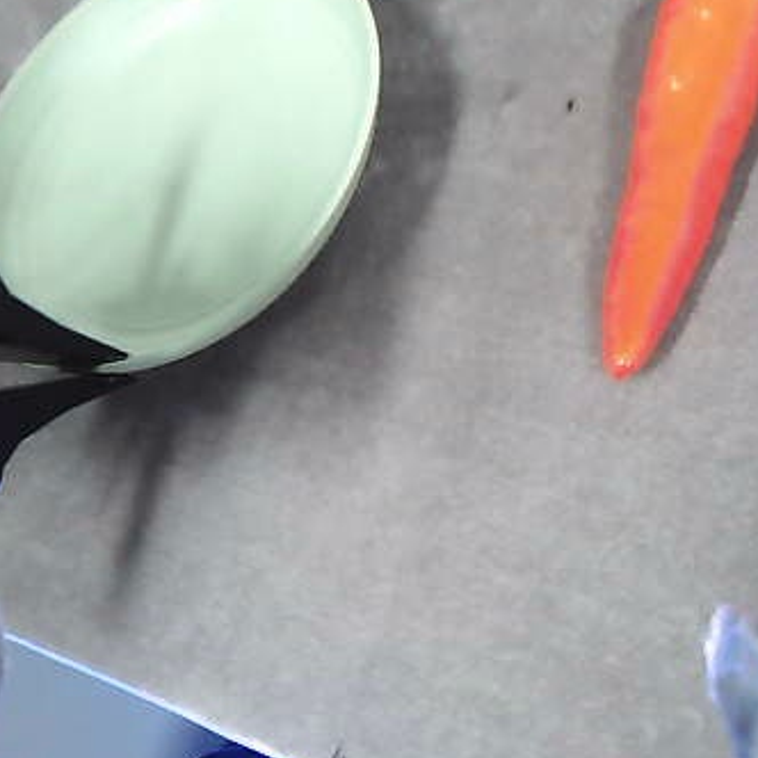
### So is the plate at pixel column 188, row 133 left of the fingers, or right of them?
Easy: left.

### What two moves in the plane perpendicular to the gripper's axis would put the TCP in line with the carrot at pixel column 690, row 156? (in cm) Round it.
You'd move 10 cm right and 4 cm up.

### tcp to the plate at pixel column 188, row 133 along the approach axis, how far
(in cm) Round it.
Around 34 cm forward.

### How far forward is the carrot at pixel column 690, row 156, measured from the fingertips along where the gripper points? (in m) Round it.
0.22 m from the fingertips.

